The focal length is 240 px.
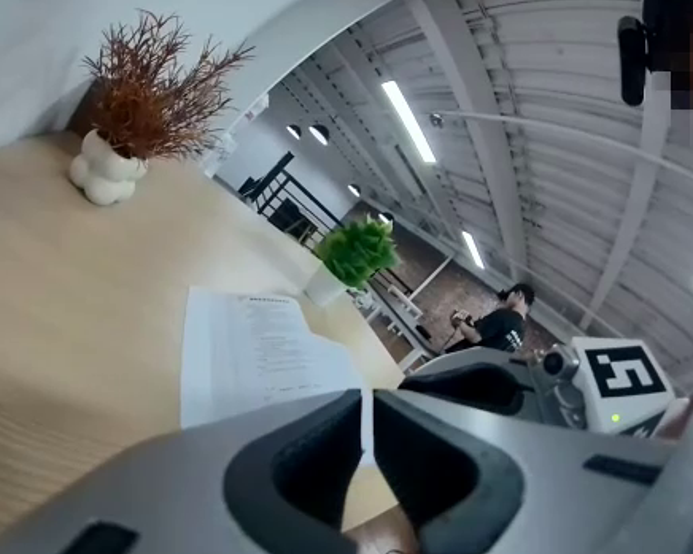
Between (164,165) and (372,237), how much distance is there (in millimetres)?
603

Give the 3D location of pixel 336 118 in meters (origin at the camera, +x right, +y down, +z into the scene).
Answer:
(-0.294, -3.529, 4.758)

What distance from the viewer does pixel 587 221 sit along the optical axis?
1884 millimetres

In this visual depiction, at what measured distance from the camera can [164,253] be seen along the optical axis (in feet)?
1.064

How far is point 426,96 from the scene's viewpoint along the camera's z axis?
2565 mm

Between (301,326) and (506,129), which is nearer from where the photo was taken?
(301,326)

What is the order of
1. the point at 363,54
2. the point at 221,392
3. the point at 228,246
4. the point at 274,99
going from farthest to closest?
1. the point at 274,99
2. the point at 363,54
3. the point at 228,246
4. the point at 221,392

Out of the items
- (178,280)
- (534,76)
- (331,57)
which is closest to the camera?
(178,280)

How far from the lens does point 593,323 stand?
265.8 cm

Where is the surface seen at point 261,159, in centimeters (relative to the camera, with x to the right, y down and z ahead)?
(-191.4, -257.4, 489.5)

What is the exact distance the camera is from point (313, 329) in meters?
0.523

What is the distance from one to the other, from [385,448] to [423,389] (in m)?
0.087

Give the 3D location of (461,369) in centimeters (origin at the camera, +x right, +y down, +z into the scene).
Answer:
(9.0, 7.4, 17.0)

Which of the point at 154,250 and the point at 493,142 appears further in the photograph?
the point at 493,142

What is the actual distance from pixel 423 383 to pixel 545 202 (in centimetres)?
335.6

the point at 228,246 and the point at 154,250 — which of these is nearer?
the point at 154,250

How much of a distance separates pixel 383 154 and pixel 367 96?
1612 millimetres

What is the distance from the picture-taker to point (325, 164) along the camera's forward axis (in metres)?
5.279

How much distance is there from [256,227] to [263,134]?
16.474ft

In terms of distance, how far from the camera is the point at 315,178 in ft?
17.188

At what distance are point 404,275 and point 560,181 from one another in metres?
3.253

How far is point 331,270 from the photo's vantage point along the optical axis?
0.633m

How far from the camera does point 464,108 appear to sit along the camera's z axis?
6.083ft
